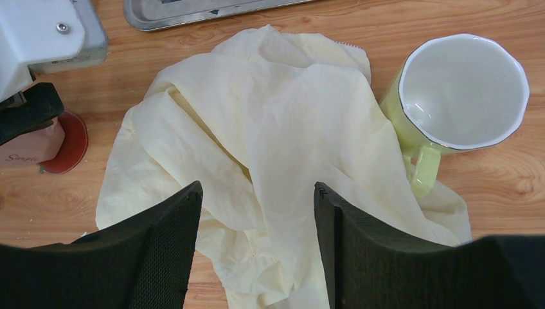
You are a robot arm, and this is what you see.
**Question:** In image coordinates, is the pale green mug at (x=455, y=100) located right or left of the cream cloth at (x=259, y=111)?
(A) left
(B) right
**Answer:** B

**Question:** Does a 200 millimetres forward stroke of the gripper leave the fingertips short of the pale green mug at (x=455, y=100)?
(A) Yes
(B) No
**Answer:** B

